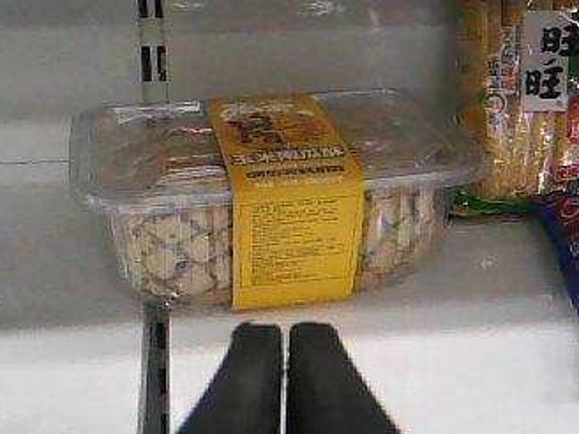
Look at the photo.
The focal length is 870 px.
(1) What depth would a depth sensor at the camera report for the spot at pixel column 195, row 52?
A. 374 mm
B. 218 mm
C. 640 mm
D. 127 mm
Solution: C.
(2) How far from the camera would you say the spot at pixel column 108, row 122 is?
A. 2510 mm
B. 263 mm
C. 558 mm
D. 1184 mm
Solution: C.
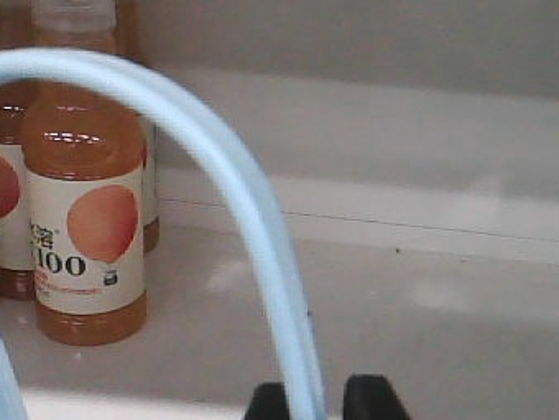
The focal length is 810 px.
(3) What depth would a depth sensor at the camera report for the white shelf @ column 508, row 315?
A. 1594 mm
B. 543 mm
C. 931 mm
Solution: B.
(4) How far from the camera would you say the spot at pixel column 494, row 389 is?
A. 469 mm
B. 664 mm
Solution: A.
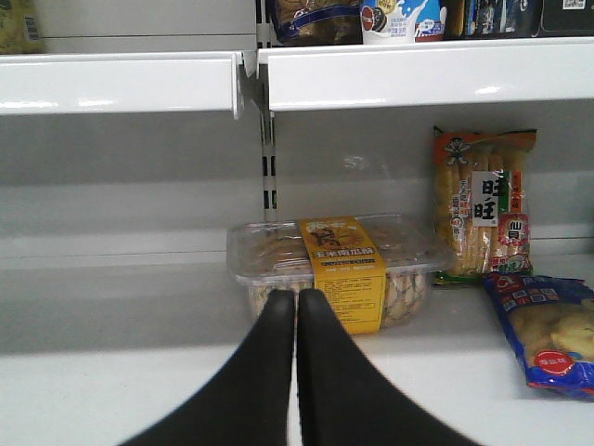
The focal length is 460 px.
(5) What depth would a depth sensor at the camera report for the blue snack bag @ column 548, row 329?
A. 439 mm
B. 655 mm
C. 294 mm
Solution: A.
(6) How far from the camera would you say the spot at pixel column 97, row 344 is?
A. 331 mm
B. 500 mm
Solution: B.
